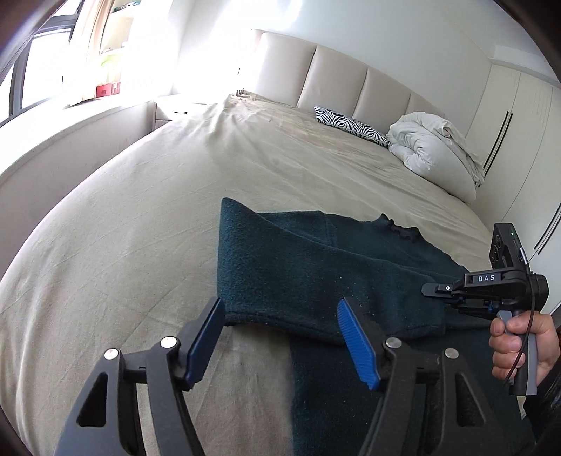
(1) distance from camera to the bed seen at x=140, y=245, in mm?
Solution: ~186 mm
(2) Give the pixel coordinates of the dark sweater.
Solution: x=315, y=266
